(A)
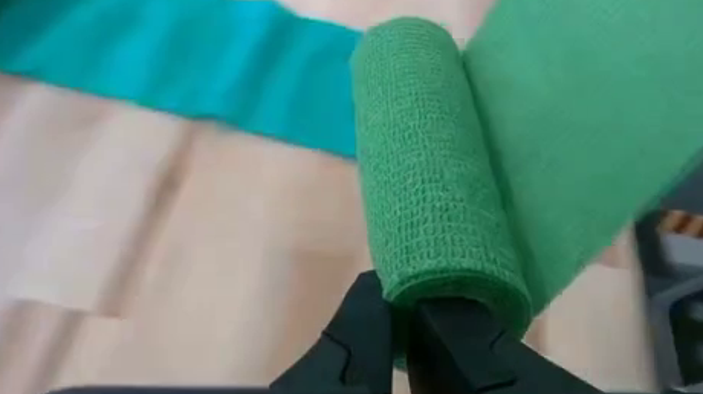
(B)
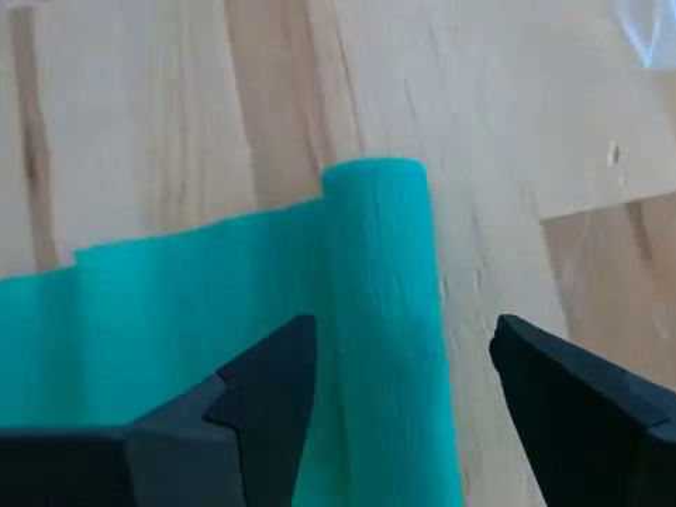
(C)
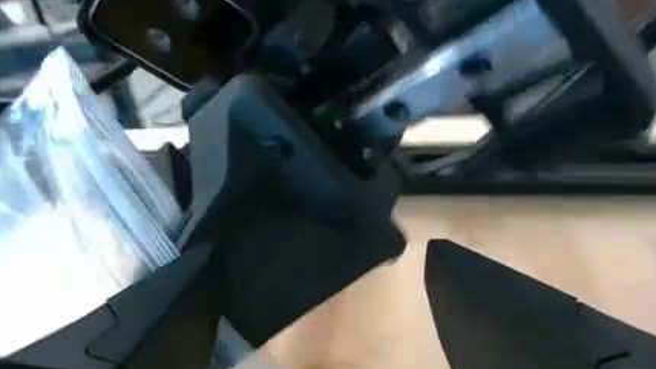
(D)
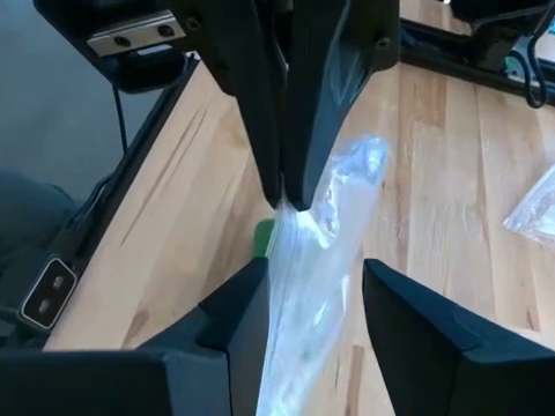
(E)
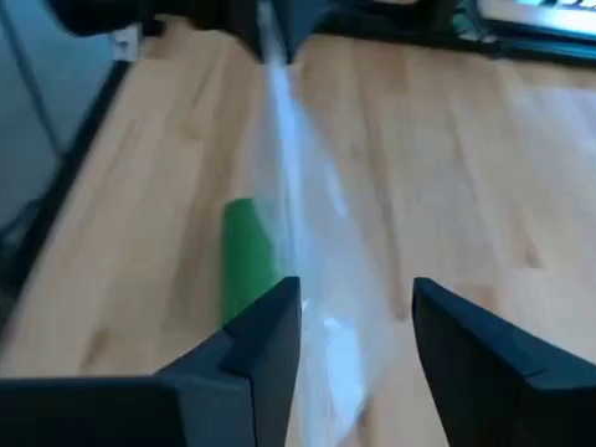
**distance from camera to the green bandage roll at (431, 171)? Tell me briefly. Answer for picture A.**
About 106 mm from the camera.

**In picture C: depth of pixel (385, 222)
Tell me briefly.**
That's 126 mm.

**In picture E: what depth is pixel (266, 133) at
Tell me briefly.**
Depth: 405 mm.

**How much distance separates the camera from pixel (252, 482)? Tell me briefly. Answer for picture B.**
Around 65 mm.

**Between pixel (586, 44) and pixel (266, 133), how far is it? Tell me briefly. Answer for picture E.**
It comes to 520 mm.

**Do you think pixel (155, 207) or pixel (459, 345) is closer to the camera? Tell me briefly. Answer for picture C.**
Should be pixel (459, 345).

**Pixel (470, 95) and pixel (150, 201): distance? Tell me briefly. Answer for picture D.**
About 434 mm, straight-line.

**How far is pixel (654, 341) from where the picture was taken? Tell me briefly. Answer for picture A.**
Pixel (654, 341) sits about 230 mm away.

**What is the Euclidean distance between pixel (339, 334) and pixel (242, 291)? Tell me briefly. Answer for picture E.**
~79 mm

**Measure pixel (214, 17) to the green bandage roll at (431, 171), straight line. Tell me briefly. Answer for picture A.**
approx 242 mm

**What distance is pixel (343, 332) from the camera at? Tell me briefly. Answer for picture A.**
74 mm, roughly.

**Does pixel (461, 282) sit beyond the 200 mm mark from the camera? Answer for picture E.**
Yes.

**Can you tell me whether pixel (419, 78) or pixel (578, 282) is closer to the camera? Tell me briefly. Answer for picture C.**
That would be pixel (419, 78).

